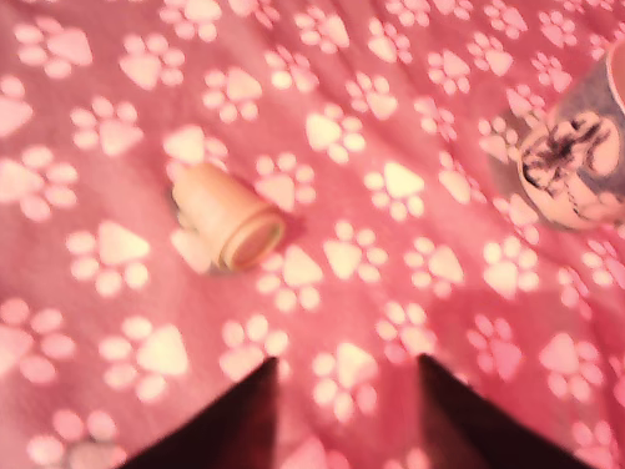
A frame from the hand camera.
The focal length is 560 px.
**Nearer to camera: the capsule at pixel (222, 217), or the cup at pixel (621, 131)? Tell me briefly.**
Closer: the capsule

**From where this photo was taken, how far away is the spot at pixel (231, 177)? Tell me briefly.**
The depth is 252 millimetres.

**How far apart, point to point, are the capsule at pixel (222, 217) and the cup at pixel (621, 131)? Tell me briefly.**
Best guess: 192 millimetres.

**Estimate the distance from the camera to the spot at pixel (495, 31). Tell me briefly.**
384 millimetres.

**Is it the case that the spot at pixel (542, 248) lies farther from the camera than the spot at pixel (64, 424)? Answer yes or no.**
Yes.

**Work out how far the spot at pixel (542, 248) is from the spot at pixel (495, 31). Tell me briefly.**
161 millimetres or so.

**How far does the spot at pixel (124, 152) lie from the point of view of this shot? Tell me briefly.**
I'd say 259 millimetres.

